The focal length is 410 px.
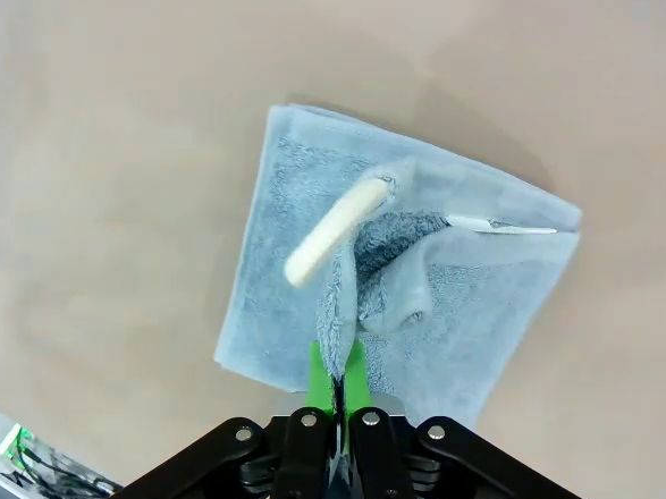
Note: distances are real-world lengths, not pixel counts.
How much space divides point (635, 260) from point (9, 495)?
1.088 meters

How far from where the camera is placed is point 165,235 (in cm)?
24.6

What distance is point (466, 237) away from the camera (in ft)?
0.711

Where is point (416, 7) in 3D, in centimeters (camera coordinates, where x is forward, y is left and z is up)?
(19.2, -4.5, 12.9)

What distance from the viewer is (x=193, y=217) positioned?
240mm

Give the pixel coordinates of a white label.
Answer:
(471,223)

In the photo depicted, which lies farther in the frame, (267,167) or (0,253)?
(0,253)

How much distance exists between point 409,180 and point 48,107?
0.788 feet

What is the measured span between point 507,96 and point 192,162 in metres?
0.183

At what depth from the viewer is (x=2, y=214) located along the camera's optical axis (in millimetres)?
251

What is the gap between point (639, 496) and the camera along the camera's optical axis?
1.027 ft

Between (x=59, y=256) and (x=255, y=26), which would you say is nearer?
(x=255, y=26)

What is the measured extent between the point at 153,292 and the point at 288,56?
173mm

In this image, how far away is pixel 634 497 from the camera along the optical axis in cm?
31.3

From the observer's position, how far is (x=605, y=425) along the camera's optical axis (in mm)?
275

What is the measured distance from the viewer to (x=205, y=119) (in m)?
0.220

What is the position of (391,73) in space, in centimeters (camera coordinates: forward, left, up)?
(20.5, -3.2, 9.4)
